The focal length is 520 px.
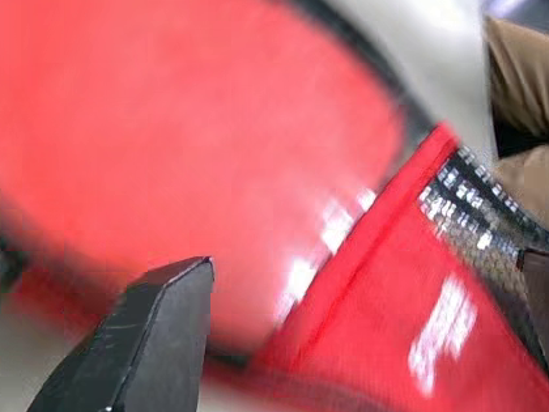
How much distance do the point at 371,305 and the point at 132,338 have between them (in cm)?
10.5

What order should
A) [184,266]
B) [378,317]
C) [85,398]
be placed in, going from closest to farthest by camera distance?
[85,398], [184,266], [378,317]

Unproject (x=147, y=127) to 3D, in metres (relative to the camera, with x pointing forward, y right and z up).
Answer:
(0.159, -0.038, 0.024)

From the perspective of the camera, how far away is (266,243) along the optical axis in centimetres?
15.9

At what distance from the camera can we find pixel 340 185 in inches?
7.28

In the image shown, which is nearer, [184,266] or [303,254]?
[184,266]

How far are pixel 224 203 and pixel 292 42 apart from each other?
0.089m

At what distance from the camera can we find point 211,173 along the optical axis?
6.42 inches

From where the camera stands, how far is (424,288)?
0.561 feet

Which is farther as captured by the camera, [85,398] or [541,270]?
[541,270]

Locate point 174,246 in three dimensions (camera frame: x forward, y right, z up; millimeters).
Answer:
(145, -27, -11)

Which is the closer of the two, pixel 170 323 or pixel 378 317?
pixel 170 323

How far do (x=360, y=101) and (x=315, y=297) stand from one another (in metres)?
0.096

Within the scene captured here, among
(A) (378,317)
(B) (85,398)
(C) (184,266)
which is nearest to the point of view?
(B) (85,398)

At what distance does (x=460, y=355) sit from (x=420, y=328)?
16 millimetres

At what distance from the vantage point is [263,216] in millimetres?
164

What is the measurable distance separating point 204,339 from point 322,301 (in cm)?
6.2

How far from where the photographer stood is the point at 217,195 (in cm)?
16.0

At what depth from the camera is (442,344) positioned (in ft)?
0.529

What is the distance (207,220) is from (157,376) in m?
0.085

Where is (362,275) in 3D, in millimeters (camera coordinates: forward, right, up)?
(166, 29, -23)

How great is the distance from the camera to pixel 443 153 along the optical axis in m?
0.212

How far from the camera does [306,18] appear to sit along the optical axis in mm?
227
